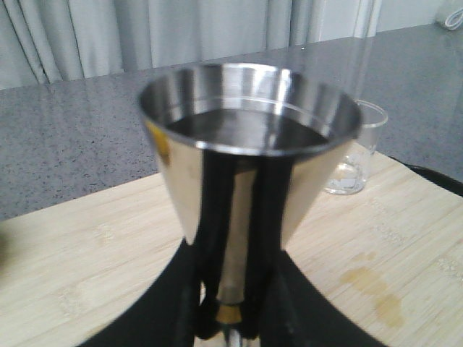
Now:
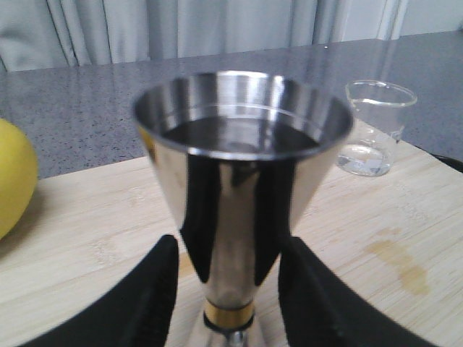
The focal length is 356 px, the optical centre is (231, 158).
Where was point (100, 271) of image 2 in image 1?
[65, 325]
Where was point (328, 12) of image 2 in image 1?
[303, 13]
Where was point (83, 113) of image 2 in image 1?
[53, 136]
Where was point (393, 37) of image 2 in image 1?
[369, 35]
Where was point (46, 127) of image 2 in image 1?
[14, 155]
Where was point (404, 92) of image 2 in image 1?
[374, 110]
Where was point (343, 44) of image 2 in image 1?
[320, 44]
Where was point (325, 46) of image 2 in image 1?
[302, 48]
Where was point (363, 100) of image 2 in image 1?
hidden
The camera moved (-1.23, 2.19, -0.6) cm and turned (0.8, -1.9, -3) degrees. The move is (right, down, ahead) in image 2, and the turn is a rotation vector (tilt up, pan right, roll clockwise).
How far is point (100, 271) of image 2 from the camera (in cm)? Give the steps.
In image 1: (65, 325)
Lens distortion: small
Without the rotation = (65, 325) rotated by (-0.8, 1.9, 3) degrees = (70, 320)
Disparity in y = 320 − 271 = 49 px
Pixels from centre = 320 − 158 = 162 px
Depth = (focal length × move down − pixels from centre × move ahead) ÷ disparity = (356 × 2.19 − 162 × (-0.6)) ÷ 49 = (779.64 − (-97.2)) ÷ 49 = 876.84 ÷ 49 = 17.9 cm
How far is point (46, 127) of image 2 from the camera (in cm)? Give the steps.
In image 1: (14, 155)
Lens distortion: small
Without the rotation = (14, 155) rotated by (-0.8, 1.9, 3) degrees = (30, 149)
Disparity in y = 149 − 127 = 22 px
Pixels from centre = 149 − 158 = -9 px
Depth = (focal length × move down − pixels from centre × move ahead) ÷ disparity = (356 × 2.19 − (-9) × (-0.6)) ÷ 22 = (779.64 − 5.4) ÷ 22 = 774.24 ÷ 22 = 35.2 cm
